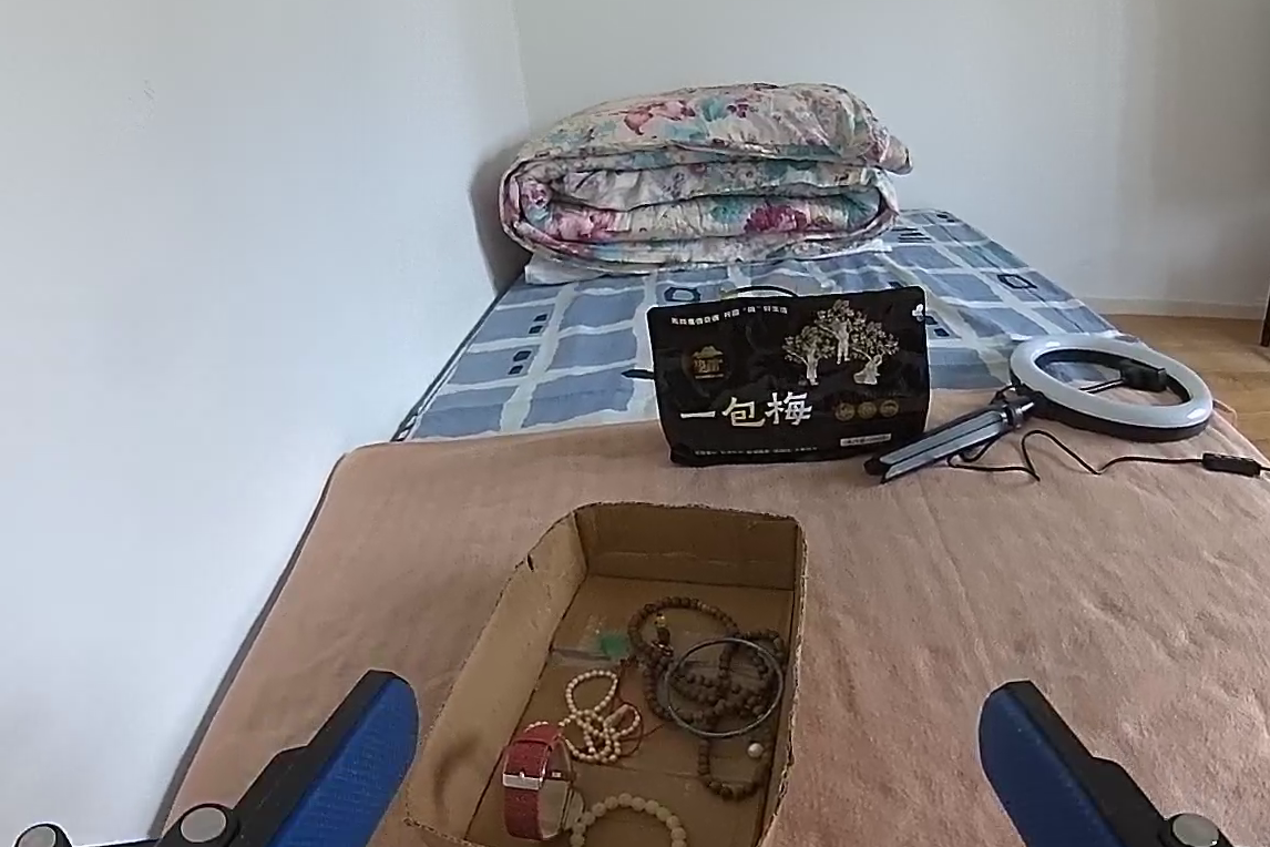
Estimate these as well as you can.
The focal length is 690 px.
Q: In terms of width, is the black snack bag at (759, 376) smaller than 20 centimetres?
A: yes
Q: Which way across the photo must the black snack bag at (759, 376) be dragged so that it reaches the red watch? Answer right or left.
A: left
Q: In this wrist-camera image, is the red watch closer to the camera than the cardboard box at (575, 591) or farther from it?
A: closer
Q: What is the depth of the black snack bag at (759, 376) relative to the red watch, as seen from the camera: farther or closer?
A: farther
Q: To head to the cardboard box at (575, 591), should the black snack bag at (759, 376) move down or up in the image?
A: down
Q: Does the red watch need to move down or up in the image so that it reaches the black snack bag at (759, 376)?
A: up
